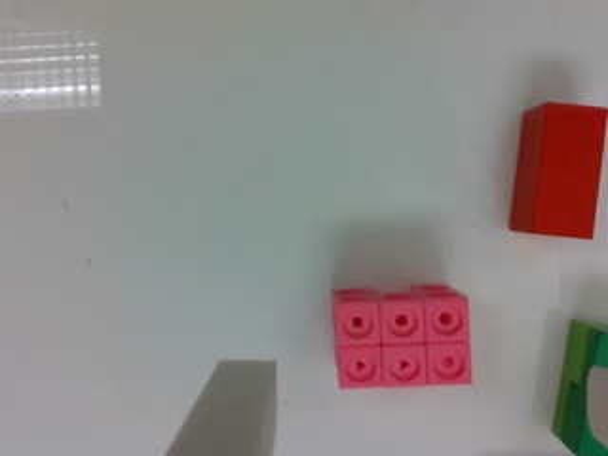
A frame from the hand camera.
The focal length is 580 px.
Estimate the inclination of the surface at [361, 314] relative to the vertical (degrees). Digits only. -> 74
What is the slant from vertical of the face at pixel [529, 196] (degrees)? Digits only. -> 3
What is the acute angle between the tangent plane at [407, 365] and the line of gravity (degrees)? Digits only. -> 84
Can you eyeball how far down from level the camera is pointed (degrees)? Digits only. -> 87
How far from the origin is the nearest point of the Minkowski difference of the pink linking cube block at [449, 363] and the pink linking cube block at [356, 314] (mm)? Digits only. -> 22
